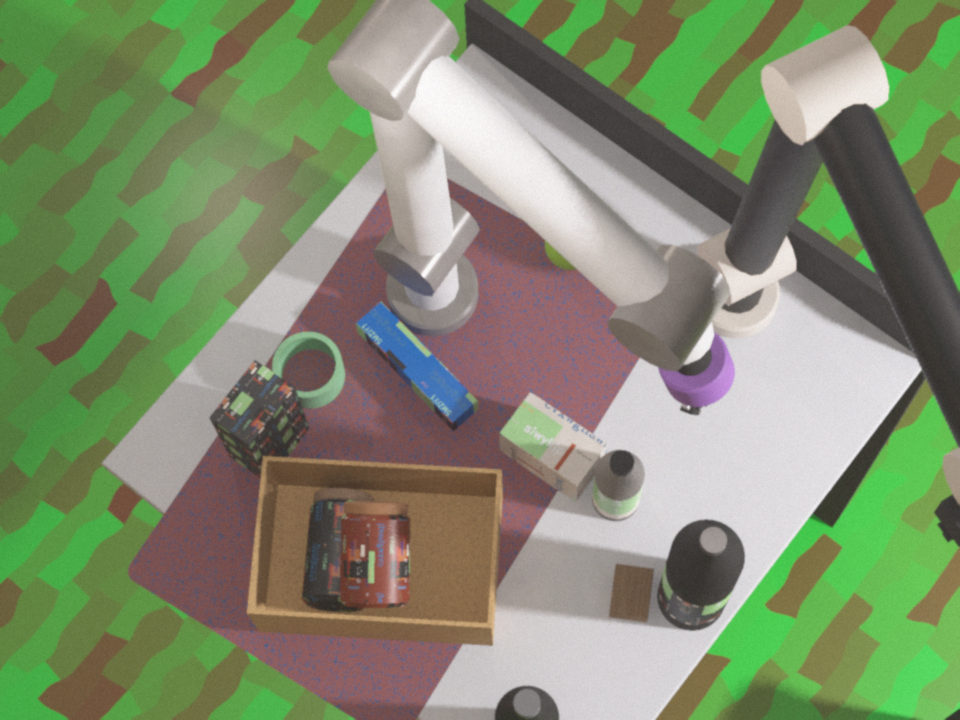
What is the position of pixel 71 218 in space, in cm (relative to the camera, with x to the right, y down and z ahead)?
(-76.7, -26.6, 366.2)

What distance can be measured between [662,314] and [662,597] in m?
0.511

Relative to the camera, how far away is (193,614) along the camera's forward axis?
2.507m

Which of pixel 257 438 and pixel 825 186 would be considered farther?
pixel 825 186

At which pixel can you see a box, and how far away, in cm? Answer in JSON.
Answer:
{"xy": [552, 446], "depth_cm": 248.6}

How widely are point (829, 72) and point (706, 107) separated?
180.6cm

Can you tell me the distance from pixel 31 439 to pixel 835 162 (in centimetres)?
199.2

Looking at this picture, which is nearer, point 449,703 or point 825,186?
point 449,703

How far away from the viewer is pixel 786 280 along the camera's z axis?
263.9cm

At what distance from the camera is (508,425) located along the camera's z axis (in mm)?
2496

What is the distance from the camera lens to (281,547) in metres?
2.530

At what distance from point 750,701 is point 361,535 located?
121.3cm

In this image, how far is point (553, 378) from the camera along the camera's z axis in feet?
8.531

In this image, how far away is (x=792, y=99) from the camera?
192.1 centimetres

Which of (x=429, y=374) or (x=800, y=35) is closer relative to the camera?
(x=429, y=374)

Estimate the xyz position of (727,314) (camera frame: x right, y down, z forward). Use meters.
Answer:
(0.328, -0.060, 2.587)

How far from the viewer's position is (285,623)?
243.2cm

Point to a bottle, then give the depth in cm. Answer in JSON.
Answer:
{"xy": [618, 485], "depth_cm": 240.4}

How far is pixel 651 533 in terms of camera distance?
8.299 feet
